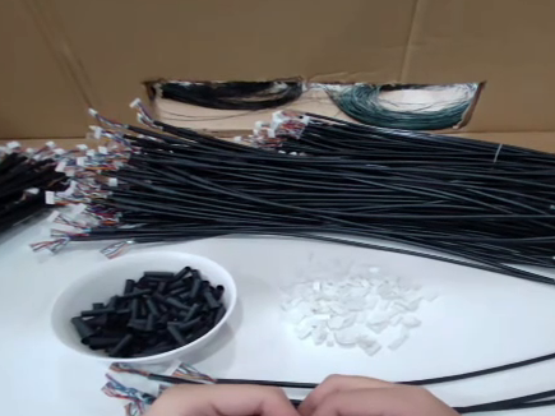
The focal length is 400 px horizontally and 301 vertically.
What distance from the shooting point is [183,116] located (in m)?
0.628

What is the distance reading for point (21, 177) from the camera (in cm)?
43.4

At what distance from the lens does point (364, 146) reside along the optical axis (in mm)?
508

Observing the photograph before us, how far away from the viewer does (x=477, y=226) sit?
0.361 metres

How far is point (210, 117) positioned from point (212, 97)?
0.083 m

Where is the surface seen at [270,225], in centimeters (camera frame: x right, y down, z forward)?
(-0.6, 2.4, 39.7)

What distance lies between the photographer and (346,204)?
15.52 inches

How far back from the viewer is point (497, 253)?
1.145 feet

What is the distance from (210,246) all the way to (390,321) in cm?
18.7

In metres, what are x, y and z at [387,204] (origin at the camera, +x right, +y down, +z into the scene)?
(0.104, -0.005, 0.386)

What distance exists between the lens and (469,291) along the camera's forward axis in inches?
12.32

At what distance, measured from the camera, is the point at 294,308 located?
0.308m

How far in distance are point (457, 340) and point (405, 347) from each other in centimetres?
4.2

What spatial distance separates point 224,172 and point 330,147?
157 millimetres

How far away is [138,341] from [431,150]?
40.2cm

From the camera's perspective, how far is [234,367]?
263mm

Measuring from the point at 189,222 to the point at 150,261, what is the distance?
0.314 ft

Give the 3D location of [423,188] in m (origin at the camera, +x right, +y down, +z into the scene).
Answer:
(0.138, -0.024, 0.383)
